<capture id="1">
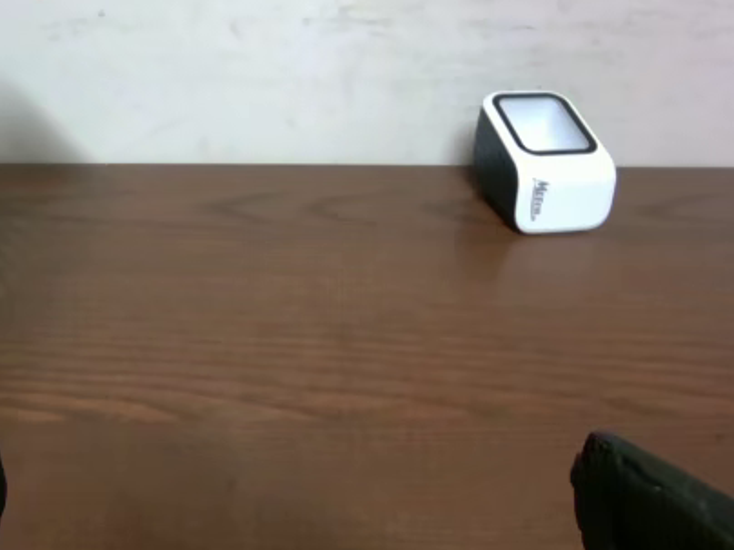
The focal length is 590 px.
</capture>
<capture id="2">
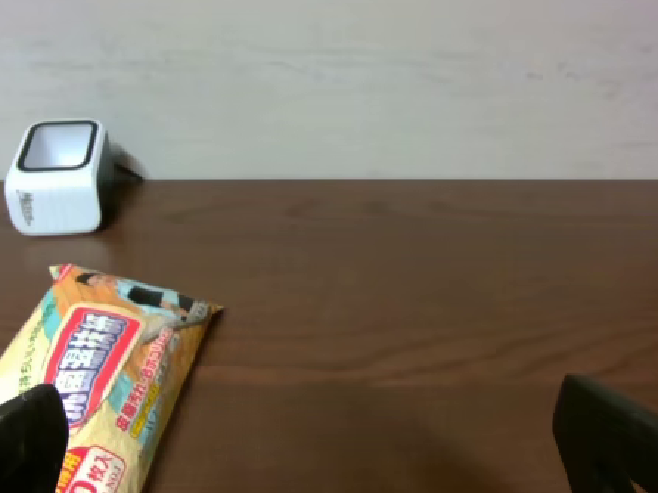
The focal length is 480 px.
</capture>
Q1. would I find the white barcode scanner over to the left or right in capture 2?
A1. Left.

